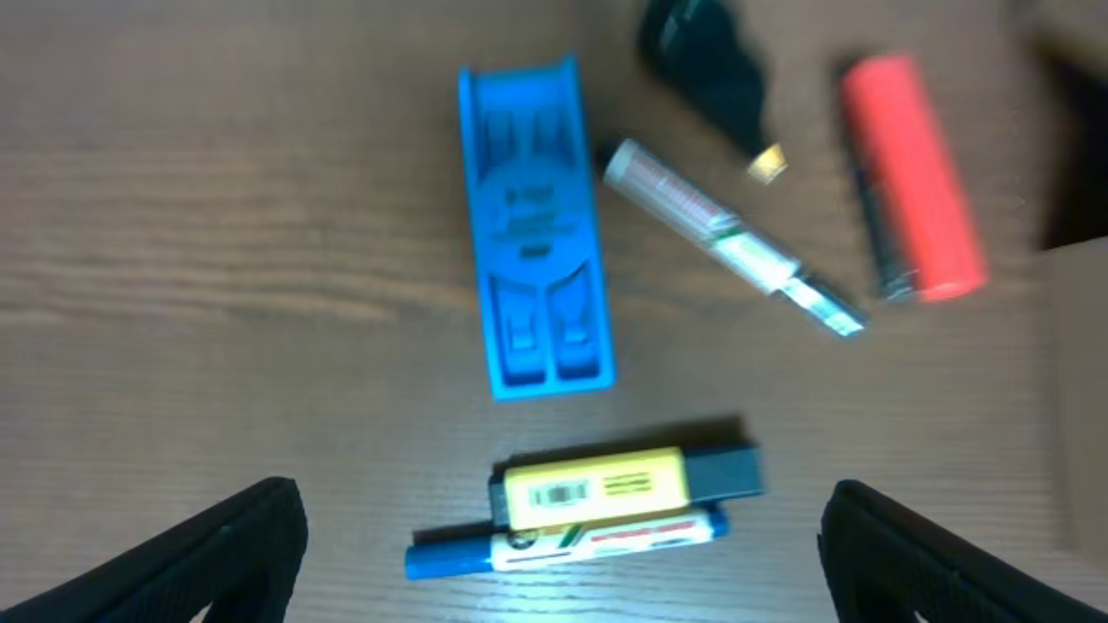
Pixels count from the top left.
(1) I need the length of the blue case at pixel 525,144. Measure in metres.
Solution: 0.15 metres
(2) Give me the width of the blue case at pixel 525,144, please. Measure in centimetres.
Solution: 5 centimetres
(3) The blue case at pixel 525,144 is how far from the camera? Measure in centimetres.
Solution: 25 centimetres
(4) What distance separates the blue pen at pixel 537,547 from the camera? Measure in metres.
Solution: 0.24 metres
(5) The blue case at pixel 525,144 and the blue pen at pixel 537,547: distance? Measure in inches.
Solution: 7 inches
